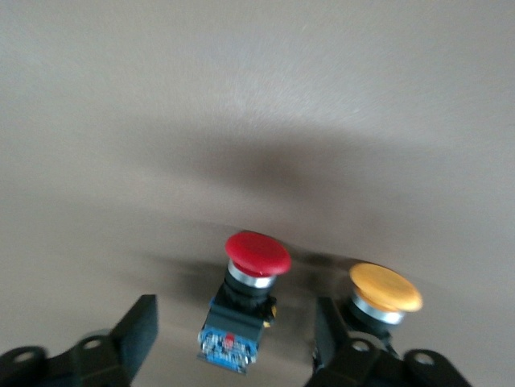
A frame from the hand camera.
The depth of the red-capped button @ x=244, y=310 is 18 cm.
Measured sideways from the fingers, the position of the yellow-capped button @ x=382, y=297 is 8 cm to the right.
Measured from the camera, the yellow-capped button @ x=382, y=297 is 17 cm away.
